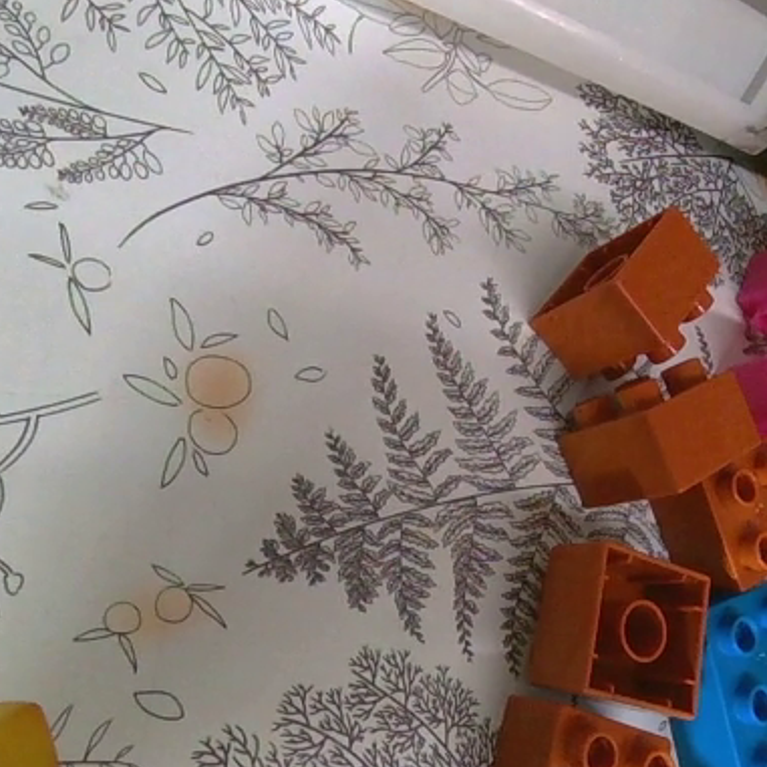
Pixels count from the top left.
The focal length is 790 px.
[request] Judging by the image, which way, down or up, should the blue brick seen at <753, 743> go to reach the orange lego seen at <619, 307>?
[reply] Up
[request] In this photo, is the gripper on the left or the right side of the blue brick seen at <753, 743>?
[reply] Left
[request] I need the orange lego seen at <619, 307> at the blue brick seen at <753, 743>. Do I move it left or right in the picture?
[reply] Right
